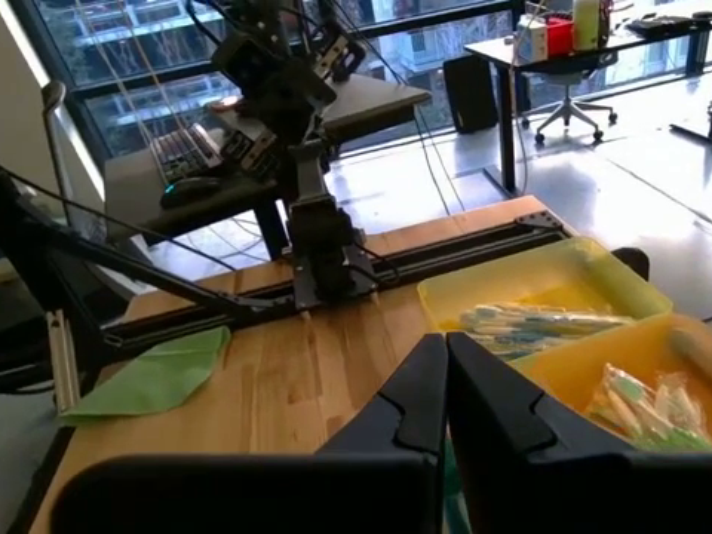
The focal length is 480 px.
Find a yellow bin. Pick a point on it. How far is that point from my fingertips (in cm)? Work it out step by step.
Where the fingertips would meet: pixel (452, 348), depth ≈ 10.9 cm
Yellow bin: pixel (565, 275), depth ≈ 68.9 cm
Forward = object depth − fingertip depth = 68.9 − 10.9 = 58.0 cm
Right of the fingertips ≈ 21.9 cm
Down from the fingertips ≈ -0.6 cm
Straight-line distance = √(forward² + right² + down²) = √(58.0² + 21.9² + (-0.6)²) = 62.0 cm
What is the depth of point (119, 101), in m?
3.31
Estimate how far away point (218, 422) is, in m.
0.57
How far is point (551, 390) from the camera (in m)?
0.51
